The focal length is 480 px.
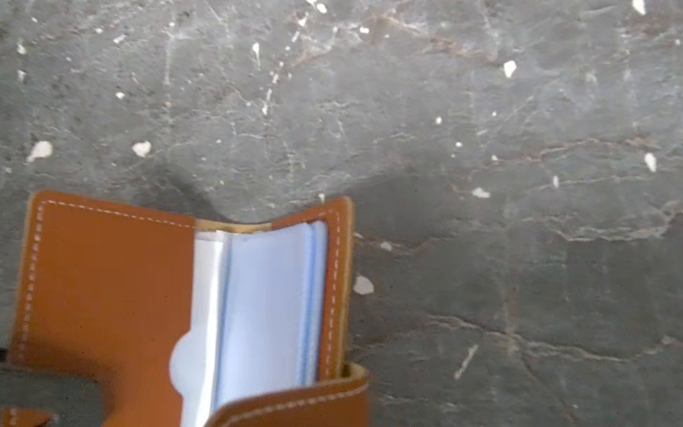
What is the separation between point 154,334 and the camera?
16.9 cm

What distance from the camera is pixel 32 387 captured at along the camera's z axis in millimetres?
133

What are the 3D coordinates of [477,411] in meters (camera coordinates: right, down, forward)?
(0.048, 0.068, 0.174)

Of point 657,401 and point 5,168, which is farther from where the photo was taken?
point 5,168

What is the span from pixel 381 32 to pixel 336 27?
0.019m

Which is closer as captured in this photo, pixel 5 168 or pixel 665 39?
pixel 665 39

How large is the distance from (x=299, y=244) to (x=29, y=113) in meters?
0.161

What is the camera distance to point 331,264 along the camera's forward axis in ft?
0.436

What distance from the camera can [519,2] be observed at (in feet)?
0.654

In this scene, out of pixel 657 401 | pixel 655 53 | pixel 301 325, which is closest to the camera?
pixel 301 325

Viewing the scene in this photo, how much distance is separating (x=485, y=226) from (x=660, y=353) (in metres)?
0.070

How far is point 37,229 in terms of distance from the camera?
0.149 m

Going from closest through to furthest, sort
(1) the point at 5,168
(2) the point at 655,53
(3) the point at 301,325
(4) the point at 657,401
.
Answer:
(3) the point at 301,325, (4) the point at 657,401, (2) the point at 655,53, (1) the point at 5,168

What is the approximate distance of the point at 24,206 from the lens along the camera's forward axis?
207mm

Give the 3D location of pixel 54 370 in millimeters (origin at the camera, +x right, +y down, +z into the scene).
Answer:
(-97, 50, 148)

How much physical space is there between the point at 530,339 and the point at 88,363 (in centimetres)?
15.7

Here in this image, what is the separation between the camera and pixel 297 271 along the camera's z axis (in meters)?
0.143

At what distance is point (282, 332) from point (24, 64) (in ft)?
0.606

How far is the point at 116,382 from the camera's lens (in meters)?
0.160

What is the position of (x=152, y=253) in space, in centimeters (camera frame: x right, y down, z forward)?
(-7.1, 1.4, 17.1)

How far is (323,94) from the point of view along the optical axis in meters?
0.201

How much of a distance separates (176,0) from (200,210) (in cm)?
9.4

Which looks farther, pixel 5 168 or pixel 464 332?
pixel 5 168
